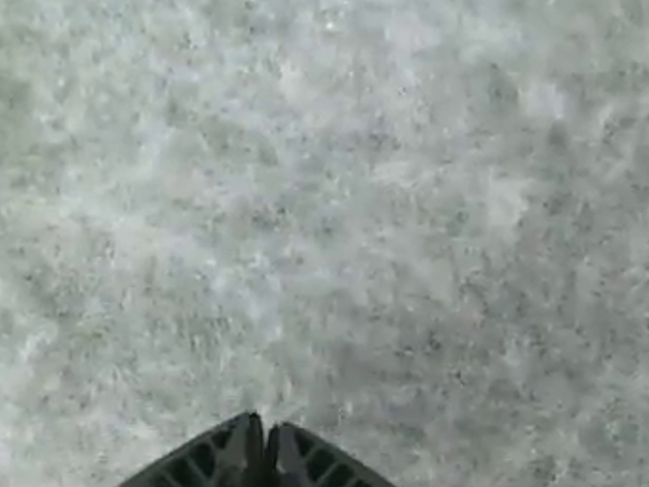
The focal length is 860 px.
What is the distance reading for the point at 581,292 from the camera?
17.8 cm

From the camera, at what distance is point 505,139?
0.592 ft

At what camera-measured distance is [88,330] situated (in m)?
0.168

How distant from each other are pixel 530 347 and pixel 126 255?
3.30 inches

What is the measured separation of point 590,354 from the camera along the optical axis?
0.176 meters

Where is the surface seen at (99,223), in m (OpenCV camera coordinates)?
(-0.044, -0.004, 0.171)

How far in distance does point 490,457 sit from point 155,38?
10.8 cm

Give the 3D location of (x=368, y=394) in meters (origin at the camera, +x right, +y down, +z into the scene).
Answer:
(0.009, 0.030, 0.170)

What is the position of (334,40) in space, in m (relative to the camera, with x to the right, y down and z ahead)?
(0.002, -0.041, 0.180)

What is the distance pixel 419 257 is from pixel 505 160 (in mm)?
27

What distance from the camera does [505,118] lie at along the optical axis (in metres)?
0.181

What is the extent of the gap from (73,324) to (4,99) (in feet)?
0.152

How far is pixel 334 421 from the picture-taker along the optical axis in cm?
16.9

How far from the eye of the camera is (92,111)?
0.569 ft

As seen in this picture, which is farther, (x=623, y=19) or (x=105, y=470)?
(x=623, y=19)

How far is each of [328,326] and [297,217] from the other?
0.075 feet

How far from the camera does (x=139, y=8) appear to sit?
0.582ft

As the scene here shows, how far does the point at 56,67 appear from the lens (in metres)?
0.174

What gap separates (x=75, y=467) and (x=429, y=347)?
0.242 feet
